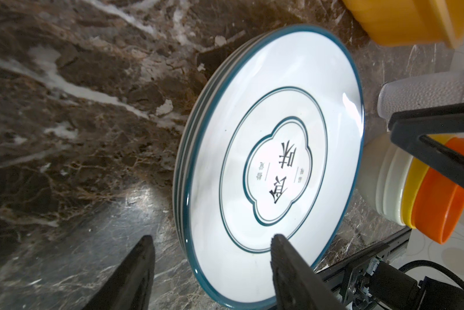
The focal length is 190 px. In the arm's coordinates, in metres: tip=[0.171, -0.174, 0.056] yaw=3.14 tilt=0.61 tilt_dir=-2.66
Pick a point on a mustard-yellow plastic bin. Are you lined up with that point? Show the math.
Mustard-yellow plastic bin: at (412, 2)
Where the gripper would land if lowered straight down: (194, 230)
Error right in the picture ≈ 0.183 m
Error up in the picture ≈ 0.135 m
Picture right, in the arm's axes = (cos(yaw), sin(yaw)) = (cos(3.14), sin(3.14)) = (-1.000, 0.002)
Picture up, in the arm's axes = (-sin(yaw), cos(yaw)) = (-0.002, -1.000)
Move = error right · picture right + error up · picture up = 0.183 · (-1.000, 0.002) + 0.135 · (-0.002, -1.000) = (-0.183, -0.135) m
Target = tip + move = (0.171, -0.174) + (-0.183, -0.135) = (-0.012, -0.309) m
Length of the move = √((-0.183)² + (-0.135)²) = 0.227 m
Lined up (within 0.02 m)? 0.227 ≥ 0.02, so no
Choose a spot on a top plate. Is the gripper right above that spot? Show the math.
Top plate: at (275, 154)
Where the gripper would land if lowered straight down: (194, 230)
Error right in the picture ≈ 0.083 m
Error up in the picture ≈ 0.023 m
Picture right, in the arm's axes = (cos(yaw), sin(yaw)) = (cos(3.14), sin(3.14)) = (-1.000, 0.002)
Picture up, in the arm's axes = (-sin(yaw), cos(yaw)) = (-0.002, -1.000)
Move = error right · picture right + error up · picture up = 0.083 · (-1.000, 0.002) + 0.023 · (-0.002, -1.000) = (-0.083, -0.023) m
Target = tip + move = (0.171, -0.174) + (-0.083, -0.023) = (0.088, -0.197) m
Length of the move = √((-0.083)² + (-0.023)²) = 0.086 m
Lined up (within 0.02 m)? 0.086 ≥ 0.02, so no
